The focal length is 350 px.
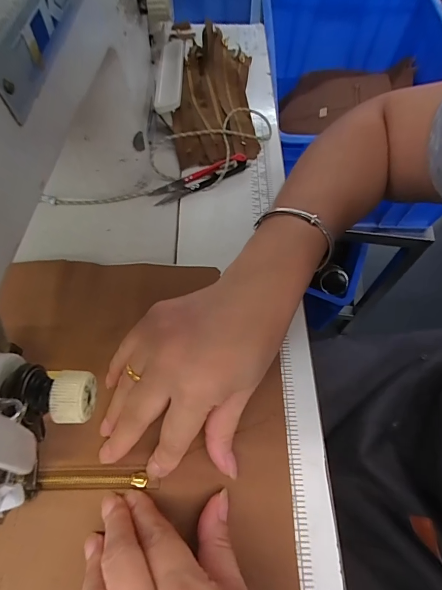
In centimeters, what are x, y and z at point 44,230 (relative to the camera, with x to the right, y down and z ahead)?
(-16.5, -5.9, 32.1)

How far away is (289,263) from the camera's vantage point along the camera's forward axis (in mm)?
227

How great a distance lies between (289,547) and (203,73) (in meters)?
0.496

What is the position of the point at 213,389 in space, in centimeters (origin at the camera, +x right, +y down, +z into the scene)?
(-0.4, 5.1, 18.5)

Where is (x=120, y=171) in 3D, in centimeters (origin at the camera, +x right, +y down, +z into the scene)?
(-9.5, -11.5, 32.7)

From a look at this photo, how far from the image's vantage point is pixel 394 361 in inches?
16.49

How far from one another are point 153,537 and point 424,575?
0.308 meters

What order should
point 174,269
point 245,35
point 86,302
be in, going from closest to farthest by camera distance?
point 86,302
point 174,269
point 245,35

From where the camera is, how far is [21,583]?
0.651 feet

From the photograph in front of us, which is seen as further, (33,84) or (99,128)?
(99,128)

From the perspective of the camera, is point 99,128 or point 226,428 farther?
point 99,128

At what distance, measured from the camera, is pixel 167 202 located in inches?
13.87

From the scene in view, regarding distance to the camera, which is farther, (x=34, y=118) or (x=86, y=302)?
(x=86, y=302)

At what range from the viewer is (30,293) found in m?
0.276

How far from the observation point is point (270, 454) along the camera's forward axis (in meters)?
0.240

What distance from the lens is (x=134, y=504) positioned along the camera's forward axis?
0.209 m

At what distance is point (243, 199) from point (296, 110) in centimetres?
52.4

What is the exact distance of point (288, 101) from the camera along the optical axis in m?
0.793

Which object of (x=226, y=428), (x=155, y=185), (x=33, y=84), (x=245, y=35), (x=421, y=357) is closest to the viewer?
(x=33, y=84)

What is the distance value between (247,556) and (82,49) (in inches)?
12.18

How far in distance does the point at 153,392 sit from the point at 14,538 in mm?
130

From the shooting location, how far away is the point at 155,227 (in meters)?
0.334

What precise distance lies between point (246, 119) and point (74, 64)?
0.835 ft
